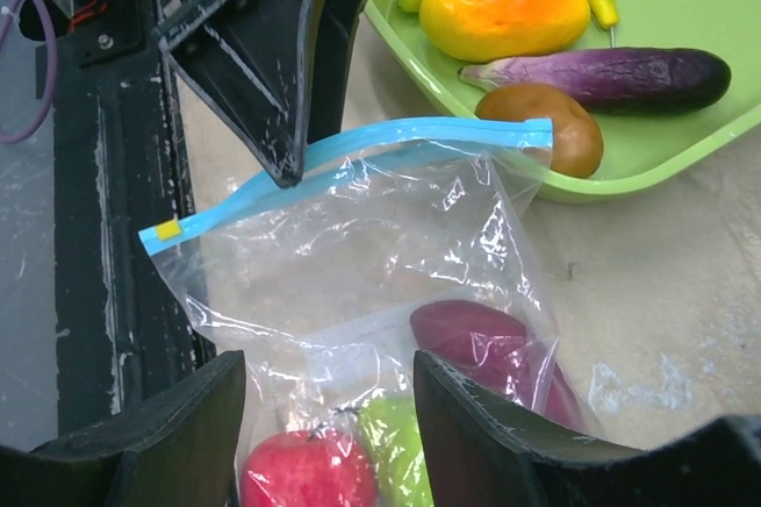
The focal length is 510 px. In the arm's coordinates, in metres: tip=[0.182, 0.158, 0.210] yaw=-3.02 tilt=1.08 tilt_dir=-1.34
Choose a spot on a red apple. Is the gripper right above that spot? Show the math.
Red apple: at (306, 469)
Spot straight below the gripper: (393, 387)
Offset right in the image ~ -0.044 m
Offset up in the image ~ -0.043 m
Image right, in the arm's axes = (cos(yaw), sin(yaw)) = (cos(-3.02), sin(-3.02)) = (-0.993, -0.121)
Image up, in the arm's axes = (-sin(yaw), cos(yaw)) = (0.121, -0.993)
Move = offset right * image right + offset up * image up = -0.044 * (-0.993, -0.121) + (-0.043) * (0.121, -0.993) = (0.038, 0.048) m
Target = tip + move = (0.182, 0.158) + (0.038, 0.048) = (0.220, 0.206) m
Distance to move = sqrt(0.038**2 + 0.048**2) = 0.061 m
Lined up (within 0.02 m)? 0.061 >= 0.02, so no
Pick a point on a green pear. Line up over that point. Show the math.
Green pear: at (385, 419)
Spot straight below the gripper: (393, 387)
Offset right in the image ~ -0.002 m
Offset up in the image ~ -0.019 m
Image right, in the arm's axes = (cos(yaw), sin(yaw)) = (cos(-3.02), sin(-3.02)) = (-0.993, -0.121)
Image up, in the arm's axes = (-sin(yaw), cos(yaw)) = (0.121, -0.993)
Move = offset right * image right + offset up * image up = -0.002 * (-0.993, -0.121) + (-0.019) * (0.121, -0.993) = (0.000, 0.019) m
Target = tip + move = (0.182, 0.158) + (0.000, 0.019) = (0.182, 0.177) m
Distance to move = sqrt(0.000**2 + 0.019**2) = 0.019 m
Lined up already (within 0.02 m)? 0.019 < 0.02, so yes
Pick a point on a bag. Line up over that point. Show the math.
Bag: at (367, 263)
Spot straight below the gripper: (393, 387)
Offset right in the image ~ -0.012 m
Offset up in the image ~ 0.082 m
Image right, in the arm's axes = (cos(yaw), sin(yaw)) = (cos(-3.02), sin(-3.02)) = (-0.993, -0.121)
Image up, in the arm's axes = (-sin(yaw), cos(yaw)) = (0.121, -0.993)
Move = offset right * image right + offset up * image up = -0.012 * (-0.993, -0.121) + 0.082 * (0.121, -0.993) = (0.022, -0.080) m
Target = tip + move = (0.182, 0.158) + (0.022, -0.080) = (0.204, 0.078) m
Distance to move = sqrt(0.022**2 + (-0.080)**2) = 0.083 m
Lined up already (within 0.02 m)? 0.083 >= 0.02, so no
